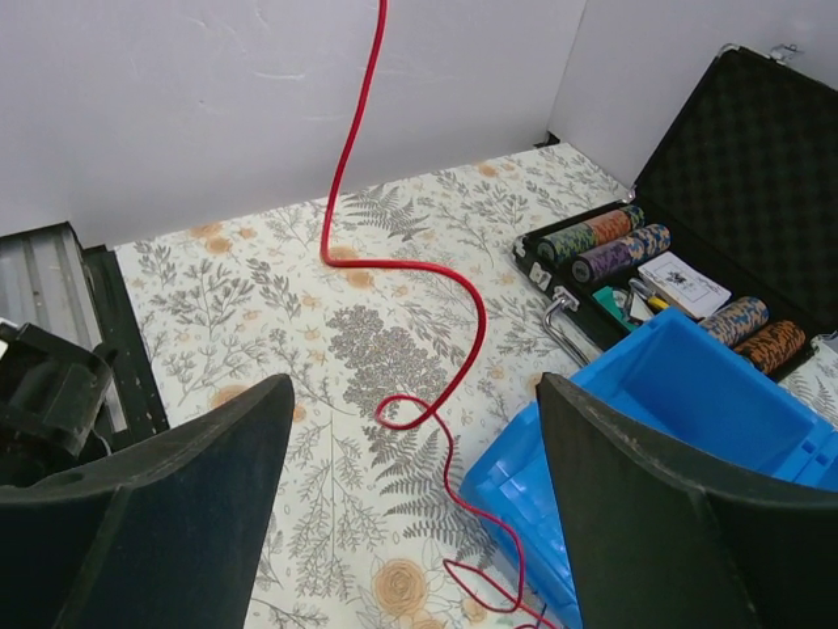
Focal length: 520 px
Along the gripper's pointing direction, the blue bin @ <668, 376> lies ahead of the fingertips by 0.186 m.
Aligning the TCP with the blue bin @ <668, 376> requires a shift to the right.
